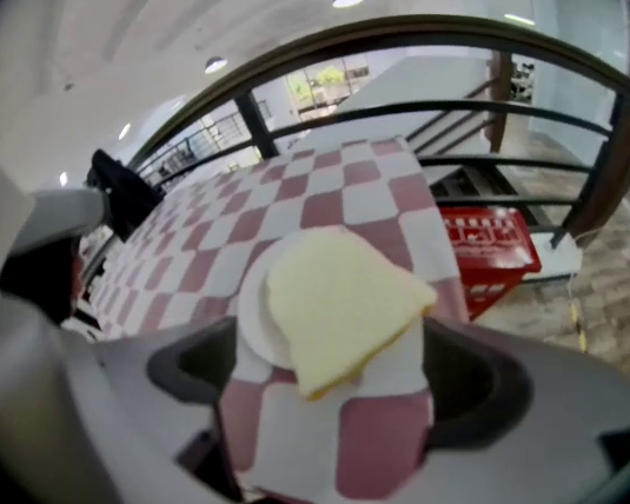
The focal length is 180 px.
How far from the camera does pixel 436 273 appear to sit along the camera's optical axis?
0.142 metres

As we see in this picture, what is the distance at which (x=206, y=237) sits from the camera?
1.013 feet

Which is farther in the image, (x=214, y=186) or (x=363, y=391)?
(x=214, y=186)

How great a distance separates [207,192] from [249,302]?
18.00 inches

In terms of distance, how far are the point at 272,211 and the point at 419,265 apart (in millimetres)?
232

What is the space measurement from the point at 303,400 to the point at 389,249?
158 millimetres

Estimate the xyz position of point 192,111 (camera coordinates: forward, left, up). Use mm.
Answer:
(445, 442, 487)

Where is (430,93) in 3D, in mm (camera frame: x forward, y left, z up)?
(1048, -1035, 1407)

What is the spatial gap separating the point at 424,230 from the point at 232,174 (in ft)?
1.787

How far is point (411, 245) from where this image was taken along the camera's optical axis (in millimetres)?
168

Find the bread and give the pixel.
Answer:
[342, 303]

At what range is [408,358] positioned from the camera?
112 millimetres

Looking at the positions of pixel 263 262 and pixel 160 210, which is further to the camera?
pixel 160 210

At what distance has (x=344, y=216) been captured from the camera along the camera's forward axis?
0.745 ft

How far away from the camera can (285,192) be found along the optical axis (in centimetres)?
31.5

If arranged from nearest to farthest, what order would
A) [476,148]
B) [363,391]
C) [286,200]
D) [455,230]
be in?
1. [363,391]
2. [286,200]
3. [455,230]
4. [476,148]

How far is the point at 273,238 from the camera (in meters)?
0.243

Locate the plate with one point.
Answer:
(253,310)

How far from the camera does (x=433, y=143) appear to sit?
1.383m
